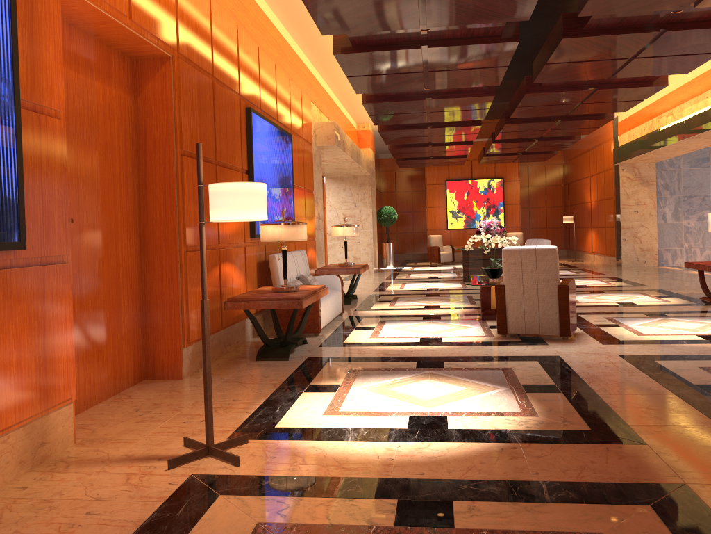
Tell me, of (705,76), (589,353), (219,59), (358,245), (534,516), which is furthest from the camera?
(358,245)

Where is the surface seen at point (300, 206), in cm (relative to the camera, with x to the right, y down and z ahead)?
(-84, -56, 952)

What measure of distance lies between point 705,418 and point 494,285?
145 inches

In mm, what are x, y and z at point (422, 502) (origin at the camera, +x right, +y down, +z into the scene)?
(287, 1111, 2634)

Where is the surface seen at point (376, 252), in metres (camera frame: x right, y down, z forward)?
(0.63, 0.31, 18.21)

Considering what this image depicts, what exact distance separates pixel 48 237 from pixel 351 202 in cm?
1410

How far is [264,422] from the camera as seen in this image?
383 centimetres

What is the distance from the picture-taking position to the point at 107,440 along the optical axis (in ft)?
11.7

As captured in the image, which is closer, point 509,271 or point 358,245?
point 509,271

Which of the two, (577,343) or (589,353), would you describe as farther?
(577,343)

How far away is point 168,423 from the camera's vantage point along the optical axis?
3.88 metres

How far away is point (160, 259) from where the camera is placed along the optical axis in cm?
505

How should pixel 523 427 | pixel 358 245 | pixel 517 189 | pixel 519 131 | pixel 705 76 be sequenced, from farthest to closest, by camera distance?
pixel 517 189 → pixel 358 245 → pixel 519 131 → pixel 705 76 → pixel 523 427

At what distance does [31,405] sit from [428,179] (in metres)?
19.2

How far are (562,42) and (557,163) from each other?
55.5ft

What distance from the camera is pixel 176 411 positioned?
4134 mm

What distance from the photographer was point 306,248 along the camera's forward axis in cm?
987

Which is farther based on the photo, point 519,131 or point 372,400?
point 519,131

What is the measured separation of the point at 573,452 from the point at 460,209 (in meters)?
18.6

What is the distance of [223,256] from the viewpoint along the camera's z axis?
19.6 ft

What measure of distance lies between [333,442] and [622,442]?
61.0 inches

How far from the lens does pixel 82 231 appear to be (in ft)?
13.9

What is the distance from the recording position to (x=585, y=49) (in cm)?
743
